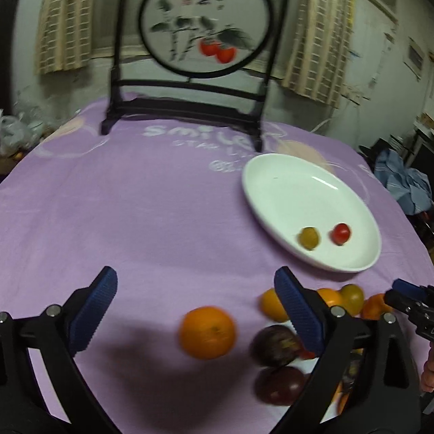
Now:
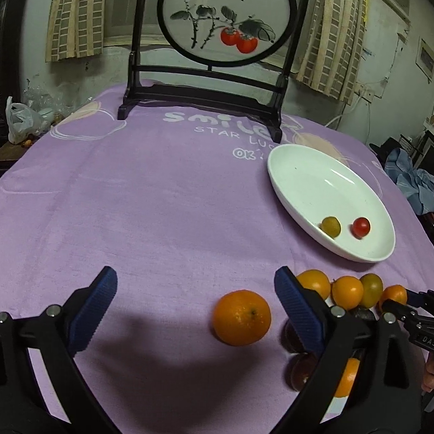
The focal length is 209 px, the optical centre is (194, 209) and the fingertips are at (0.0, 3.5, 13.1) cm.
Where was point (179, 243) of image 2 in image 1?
[149, 259]
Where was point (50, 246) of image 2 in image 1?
[32, 263]
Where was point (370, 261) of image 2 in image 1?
[351, 272]
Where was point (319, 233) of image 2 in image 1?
[294, 246]
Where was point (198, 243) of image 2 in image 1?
[168, 259]
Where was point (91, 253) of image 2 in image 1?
[68, 269]
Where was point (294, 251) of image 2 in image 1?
[268, 264]
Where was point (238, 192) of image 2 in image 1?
[212, 206]
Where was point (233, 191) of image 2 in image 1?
[207, 205]
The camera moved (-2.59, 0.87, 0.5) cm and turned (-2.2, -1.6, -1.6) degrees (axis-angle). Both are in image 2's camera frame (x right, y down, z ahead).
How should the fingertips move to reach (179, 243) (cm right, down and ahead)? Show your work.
Match in image 1: (149, 259)
Lens distortion: small
With the camera's turn undone = (149, 259) rotated by (2.2, 1.6, 1.6) degrees = (154, 249)
Parallax in x = 154 - 179 = -25 px
Pixels from centre = 154 - 194 = -40 px
Depth = (focal length * move right - pixels from centre * move ahead) / parallax = (209 * (-2.59) - (-40) * 0.5) / (-25) = (-541.31 - (-20)) / (-25) = -521.31 / (-25) = 20.9 cm
Right of the camera = (x - centre x) * depth / focal length = (179 - 194) * 20.9 / 209 = -1.5 cm
Down from the camera = (y - centre y) * depth / focal length = (243 - 209) * 20.9 / 209 = 3.4 cm
Offset = (right, down, depth) - fingertips = (-1.5, 3.4, 20.9) - (0.0, 3.5, 13.1) = (-1.5, -0.1, 7.8) cm
Would closing now pinch that exact spot? no
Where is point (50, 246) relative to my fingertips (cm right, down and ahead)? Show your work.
Match in image 1: (32, 263)
Lens distortion: too large to triangulate
Estimated depth ~ 17.0 cm
Right of the camera ~ -14.4 cm
Down from the camera ~ 3.7 cm
Offset = (right, down, depth) - fingertips = (-14.4, 3.7, 17.0) - (0.0, 3.5, 13.1) = (-14.4, 0.2, 3.9) cm
Would closing now pinch that exact spot? no
